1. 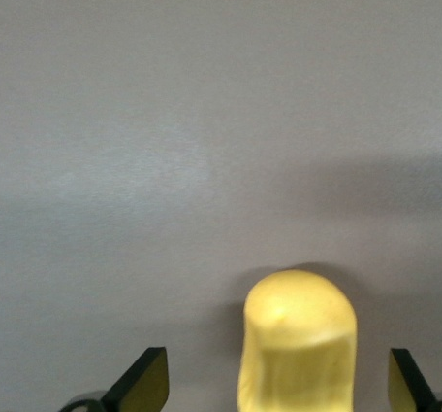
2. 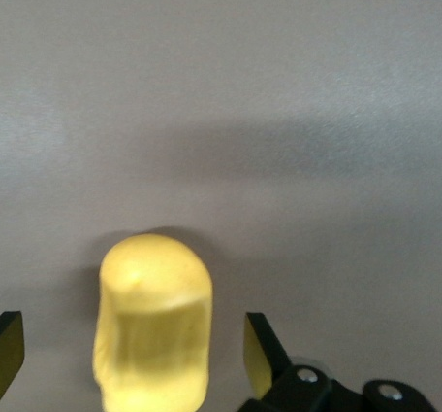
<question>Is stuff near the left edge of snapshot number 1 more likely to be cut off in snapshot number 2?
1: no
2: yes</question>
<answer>2</answer>
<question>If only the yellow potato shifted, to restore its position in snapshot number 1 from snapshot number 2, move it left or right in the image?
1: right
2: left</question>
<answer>1</answer>
